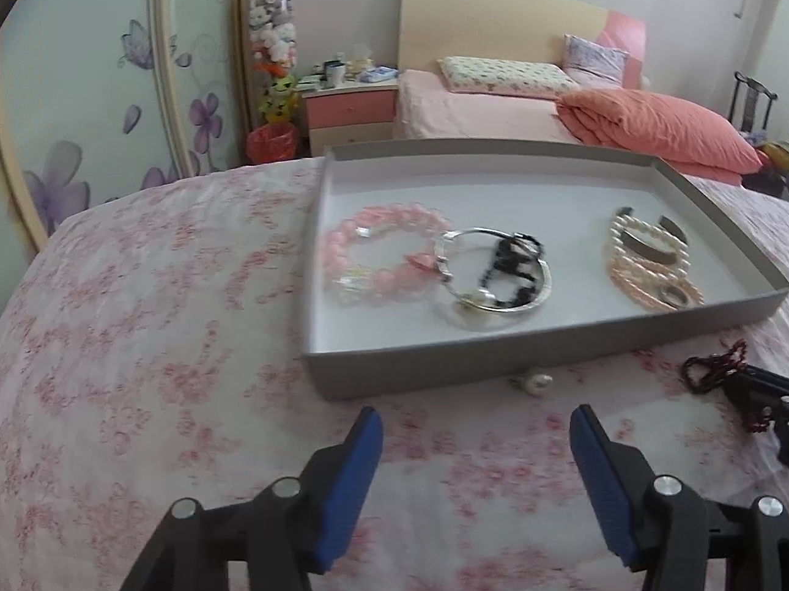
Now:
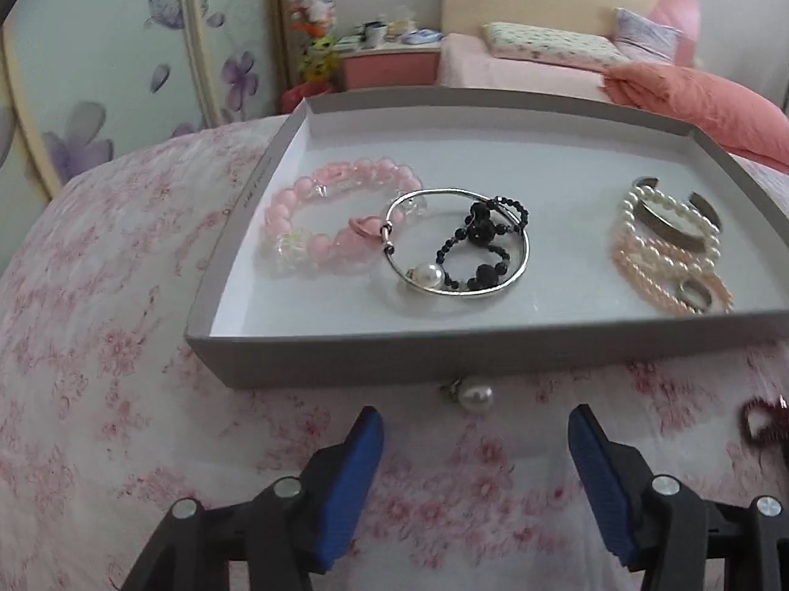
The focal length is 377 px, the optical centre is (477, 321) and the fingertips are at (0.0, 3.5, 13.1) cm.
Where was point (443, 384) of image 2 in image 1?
[508, 377]
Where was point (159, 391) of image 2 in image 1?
[246, 414]
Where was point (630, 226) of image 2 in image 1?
[619, 249]
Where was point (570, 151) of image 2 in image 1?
[559, 190]
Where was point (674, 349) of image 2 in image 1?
[665, 337]
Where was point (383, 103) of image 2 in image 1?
[394, 152]
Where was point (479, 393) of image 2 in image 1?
[540, 380]
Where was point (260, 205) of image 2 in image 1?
[318, 244]
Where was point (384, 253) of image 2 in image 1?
[442, 282]
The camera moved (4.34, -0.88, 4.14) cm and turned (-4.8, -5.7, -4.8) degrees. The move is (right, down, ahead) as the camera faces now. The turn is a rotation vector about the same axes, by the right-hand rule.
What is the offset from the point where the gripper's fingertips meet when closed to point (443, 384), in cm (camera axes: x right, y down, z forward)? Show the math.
Same point in image 1: (508, 377)
Lens distortion: small
With the camera's turn undone = (508, 377) rotated by (4.8, 5.7, 4.8) degrees = (542, 350)
Parallax in x = 542 − 443 = 99 px
Pixels from centre = 542 − 477 = 65 px
Depth = (focal length × move right − pixels from centre × move ahead) ÷ parallax = (377 × 4.34 − 65 × 4.14) ÷ 99 = (1636.18 − 269.1) ÷ 99 = 1367.08 ÷ 99 = 13.8 cm
Right of the camera = (x − centre x) × depth ÷ focal length = (443 − 477) × 13.8 ÷ 377 = -1.2 cm
Down from the camera = (y − centre y) × depth ÷ focal length = (384 − 321) × 13.8 ÷ 377 = 2.3 cm
Offset = (right, down, depth) − fingertips = (-1.2, 2.3, 13.8) − (0.0, 3.5, 13.1) = (-1.2, -1.2, 0.7) cm
Between the fingers? maybe
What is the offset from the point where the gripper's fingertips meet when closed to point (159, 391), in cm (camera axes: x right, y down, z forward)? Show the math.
Same point in image 1: (246, 414)
Lens distortion: too large to triangulate
Estimated depth ≈ 11.7 cm
Right of the camera ≈ -13.7 cm
Down from the camera ≈ 3.0 cm
Offset = (right, down, depth) − fingertips = (-13.7, 3.0, 11.7) − (0.0, 3.5, 13.1) = (-13.7, -0.5, -1.4) cm
Between the fingers? no
